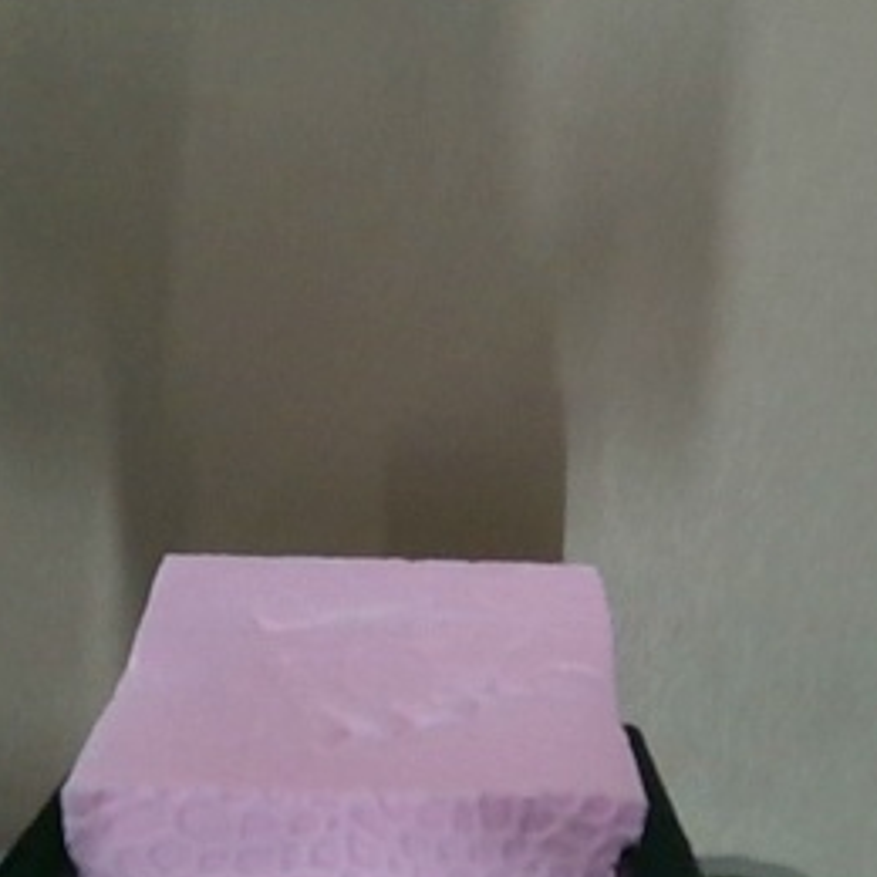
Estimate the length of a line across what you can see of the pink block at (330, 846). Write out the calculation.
Actual size ≈ 5.1 cm
Endpoints: (72, 846), (622, 846)
Apparent size = 622 - 72 = 550 px
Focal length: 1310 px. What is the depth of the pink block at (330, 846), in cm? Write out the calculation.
Distance = focal length · actual size / apparent size = 1310 · 5.1 / 550 = 12.1 cm
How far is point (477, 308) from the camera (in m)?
0.194
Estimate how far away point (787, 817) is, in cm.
21.0
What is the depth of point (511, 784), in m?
0.122
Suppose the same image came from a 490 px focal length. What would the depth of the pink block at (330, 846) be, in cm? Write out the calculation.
Distance = focal length · actual size / apparent size = 490 · 5.1 / 550 = 4.5 cm
